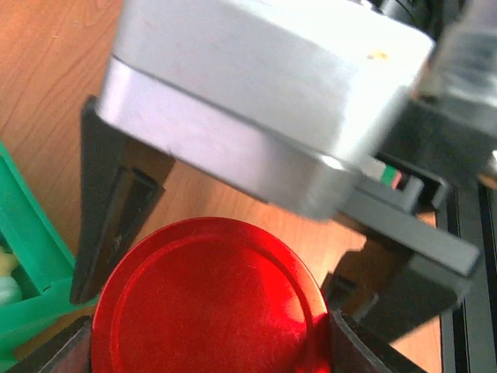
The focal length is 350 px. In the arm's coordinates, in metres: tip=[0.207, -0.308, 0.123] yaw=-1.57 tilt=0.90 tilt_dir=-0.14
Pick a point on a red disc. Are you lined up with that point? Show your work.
Red disc: at (211, 326)
Going straight down, the gripper lands at: (214, 337)
Error right in the image: about -0.002 m
Error up in the image: about 0.001 m
Image right, in the arm's axes = (cos(yaw), sin(yaw)) = (cos(-1.57), sin(-1.57)) = (0.001, -1.000)
Image up, in the arm's axes = (-sin(yaw), cos(yaw)) = (1.000, 0.001)
Move = error right * image right + error up * image up = -0.002 * (0.001, -1.000) + 0.001 * (1.000, 0.001) = (0.001, 0.002) m
Target = tip + move = (0.207, -0.308) + (0.001, 0.002) = (0.208, -0.306) m
Length of the move = sqrt(0.001^2 + 0.002^2) = 0.002 m
Lined up (within 0.02 m)? 0.002 < 0.02, so yes
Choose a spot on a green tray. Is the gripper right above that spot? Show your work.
Green tray: at (48, 277)
Going straight down, the gripper lands at: (214, 337)
Error right in the image: about -0.065 m
Error up in the image: about 0.030 m
Image right, in the arm's axes = (cos(yaw), sin(yaw)) = (cos(-1.57), sin(-1.57)) = (0.001, -1.000)
Image up, in the arm's axes = (-sin(yaw), cos(yaw)) = (1.000, 0.001)
Move = error right * image right + error up * image up = -0.065 * (0.001, -1.000) + 0.030 * (1.000, 0.001) = (0.030, 0.065) m
Target = tip + move = (0.207, -0.308) + (0.030, 0.065) = (0.237, -0.243) m
Length of the move = sqrt(0.030^2 + 0.065^2) = 0.072 m
Lined up (within 0.02 m)? 0.072 >= 0.02, so no
